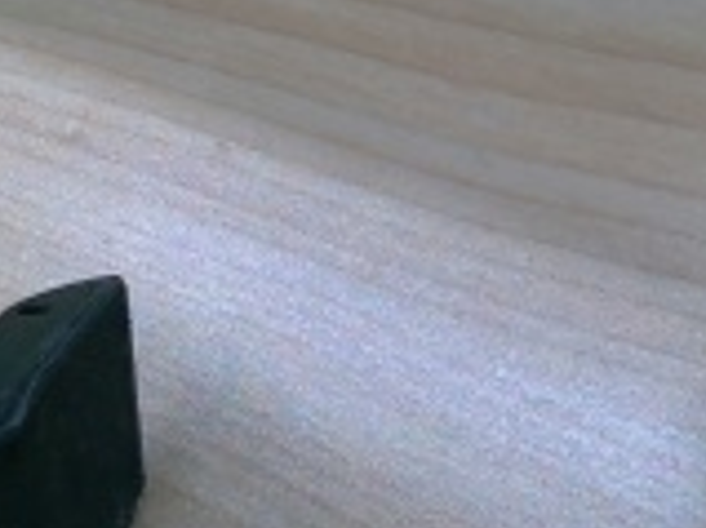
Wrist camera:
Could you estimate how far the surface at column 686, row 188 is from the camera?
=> approximately 12.1 centimeters
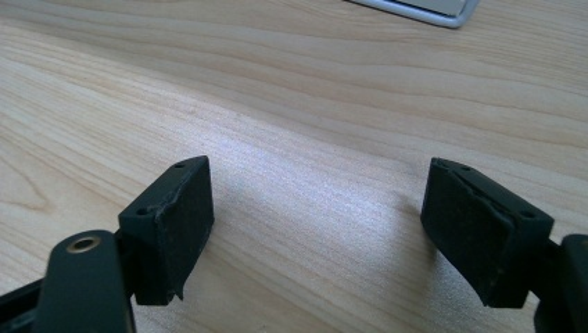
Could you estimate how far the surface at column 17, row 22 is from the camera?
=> approximately 15.1 centimeters
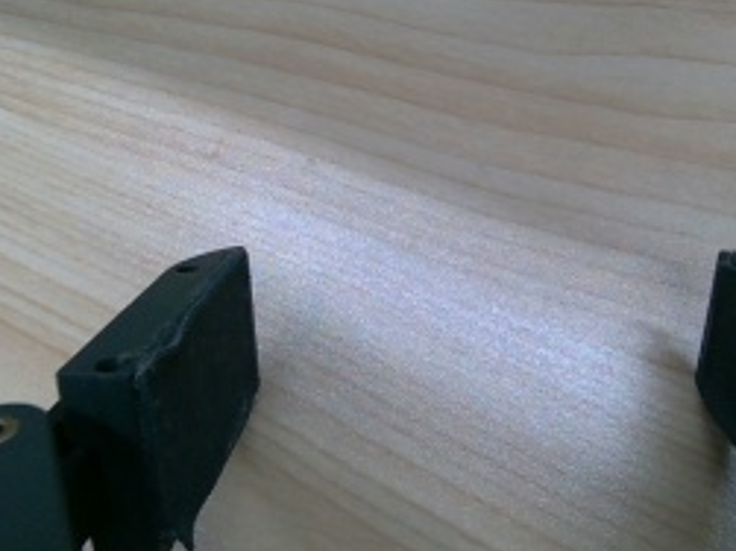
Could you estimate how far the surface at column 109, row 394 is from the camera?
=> approximately 6.4 centimeters
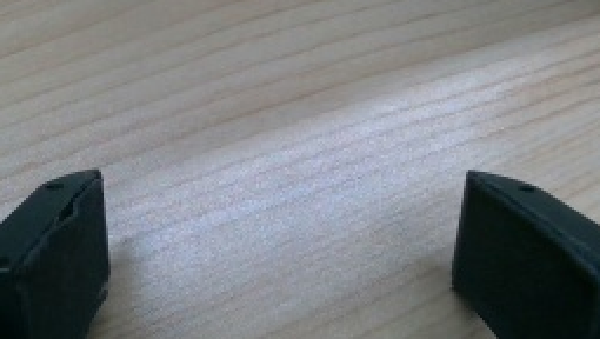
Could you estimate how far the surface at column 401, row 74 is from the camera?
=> approximately 13.6 centimeters
